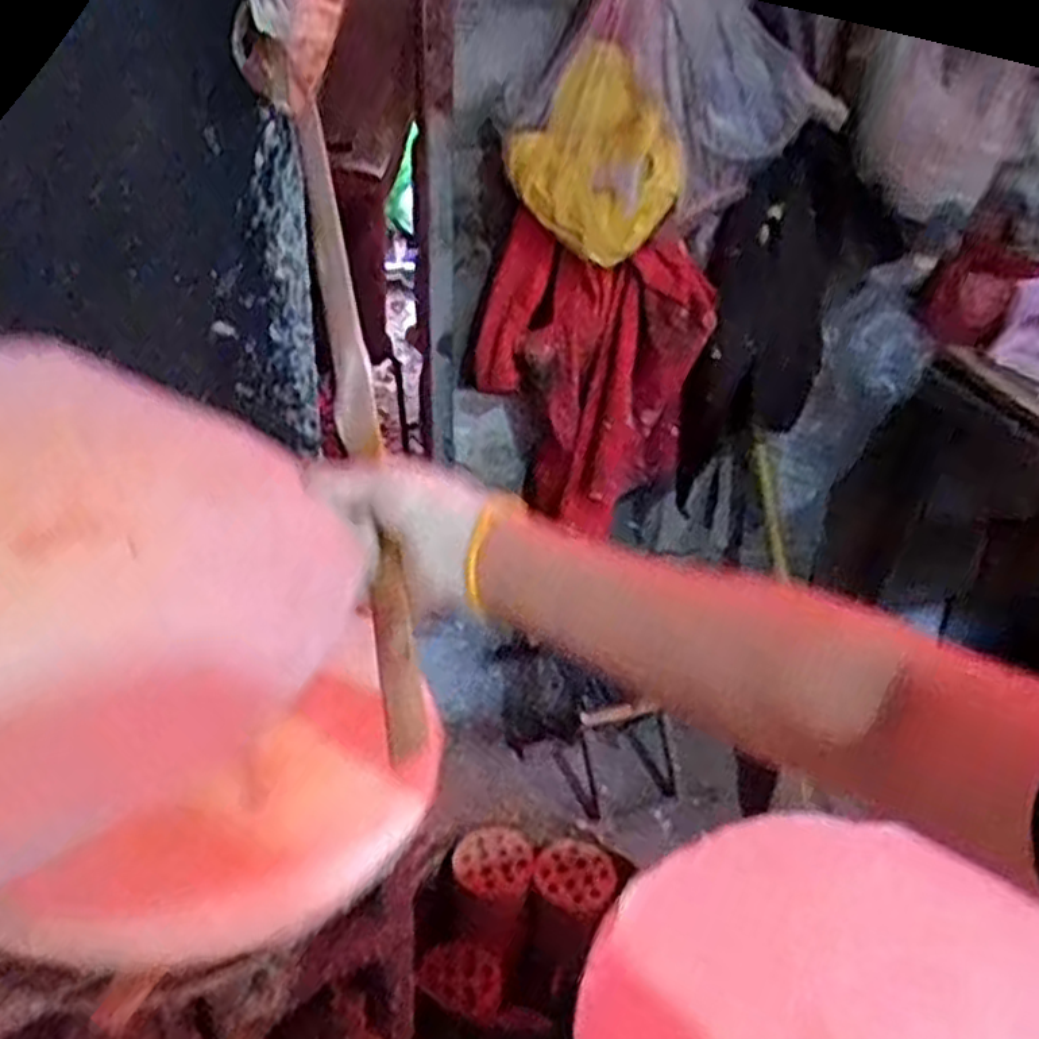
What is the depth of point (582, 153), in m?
1.361
